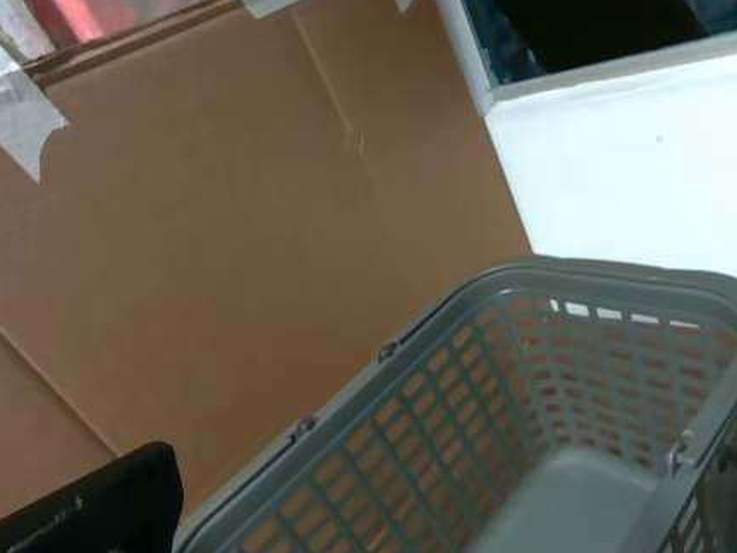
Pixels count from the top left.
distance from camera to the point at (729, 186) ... 59.5 centimetres
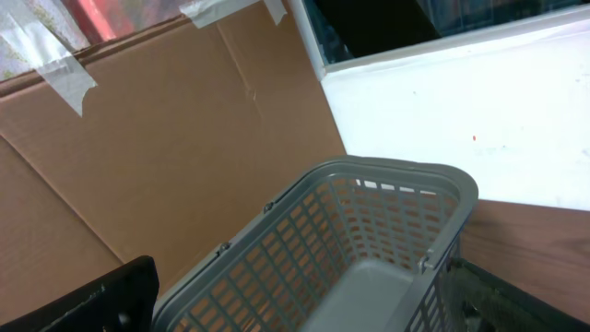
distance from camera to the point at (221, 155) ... 60.0 centimetres
